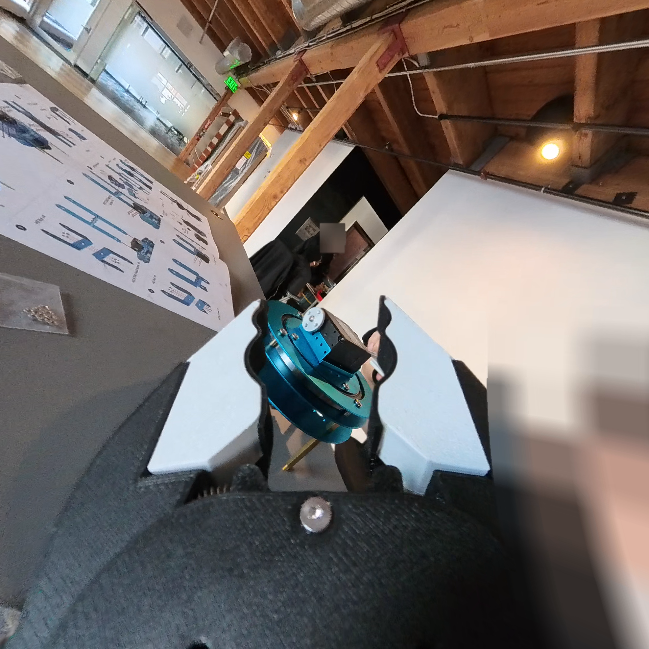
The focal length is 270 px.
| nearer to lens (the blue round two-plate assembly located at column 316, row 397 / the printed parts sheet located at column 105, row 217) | the blue round two-plate assembly |
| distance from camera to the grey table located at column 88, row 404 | 0.134m |
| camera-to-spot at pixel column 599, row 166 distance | 2.072m |
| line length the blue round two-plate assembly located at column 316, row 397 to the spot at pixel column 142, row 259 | 0.224m |
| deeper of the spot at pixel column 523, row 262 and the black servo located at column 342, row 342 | the spot at pixel column 523, row 262 |
